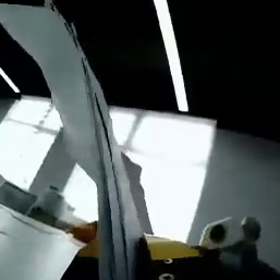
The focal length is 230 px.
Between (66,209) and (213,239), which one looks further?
(66,209)

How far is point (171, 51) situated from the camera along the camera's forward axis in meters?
2.072

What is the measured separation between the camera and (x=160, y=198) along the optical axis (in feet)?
8.631

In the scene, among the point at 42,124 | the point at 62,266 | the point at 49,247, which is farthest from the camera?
the point at 42,124

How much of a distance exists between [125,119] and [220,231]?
317.3 centimetres

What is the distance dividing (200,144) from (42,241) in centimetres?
243.6

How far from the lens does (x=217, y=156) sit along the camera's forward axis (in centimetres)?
269.3

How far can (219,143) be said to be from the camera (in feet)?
9.107

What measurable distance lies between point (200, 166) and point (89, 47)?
7.063 feet

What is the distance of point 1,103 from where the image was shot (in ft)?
14.726

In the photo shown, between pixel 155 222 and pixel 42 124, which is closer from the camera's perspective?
pixel 155 222

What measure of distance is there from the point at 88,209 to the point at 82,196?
0.213m

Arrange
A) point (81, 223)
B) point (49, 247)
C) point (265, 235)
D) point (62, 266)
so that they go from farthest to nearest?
1. point (81, 223)
2. point (265, 235)
3. point (49, 247)
4. point (62, 266)

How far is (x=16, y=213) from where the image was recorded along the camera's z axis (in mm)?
1076

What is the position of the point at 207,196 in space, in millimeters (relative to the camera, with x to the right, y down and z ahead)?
(764, 644, 2474)

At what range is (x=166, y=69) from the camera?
287.5 cm

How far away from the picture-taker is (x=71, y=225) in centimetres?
255.2

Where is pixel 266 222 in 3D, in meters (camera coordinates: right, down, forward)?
(1.358, 0.902, 2.090)

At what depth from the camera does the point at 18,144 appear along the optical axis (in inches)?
143.94

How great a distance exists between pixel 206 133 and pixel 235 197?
0.937 m

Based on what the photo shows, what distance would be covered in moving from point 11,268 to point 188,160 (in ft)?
8.624

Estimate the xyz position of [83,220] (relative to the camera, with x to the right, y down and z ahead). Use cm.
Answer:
(-70.6, 102.6, 272.6)

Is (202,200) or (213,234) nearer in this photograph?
(213,234)
